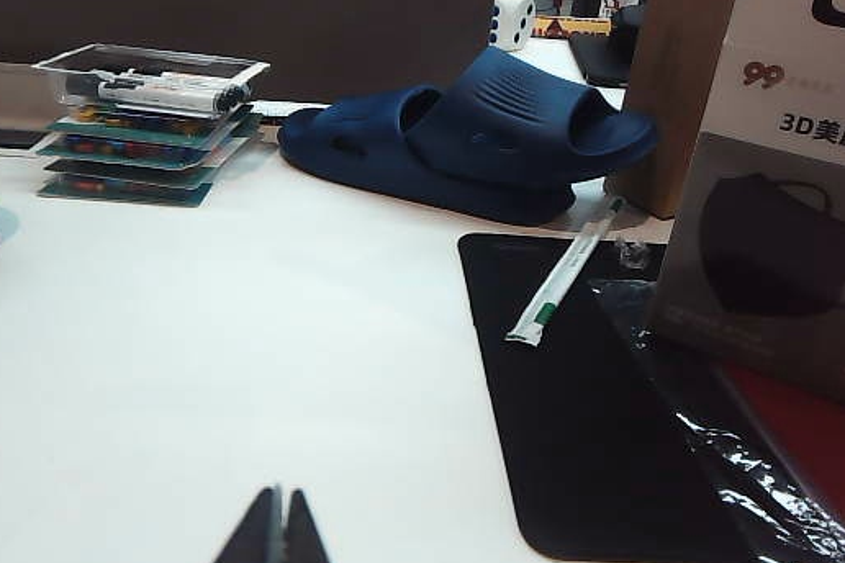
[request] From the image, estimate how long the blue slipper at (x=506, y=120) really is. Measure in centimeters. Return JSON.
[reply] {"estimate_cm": 14.1}
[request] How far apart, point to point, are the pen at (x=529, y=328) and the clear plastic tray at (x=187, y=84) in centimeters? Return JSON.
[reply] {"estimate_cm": 36.2}
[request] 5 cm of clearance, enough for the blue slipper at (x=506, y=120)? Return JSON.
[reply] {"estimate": false}
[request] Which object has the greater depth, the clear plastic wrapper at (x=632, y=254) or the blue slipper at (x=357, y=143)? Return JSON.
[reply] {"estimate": "blue slipper"}
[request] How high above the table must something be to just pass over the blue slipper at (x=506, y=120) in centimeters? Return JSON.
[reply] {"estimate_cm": 10.5}
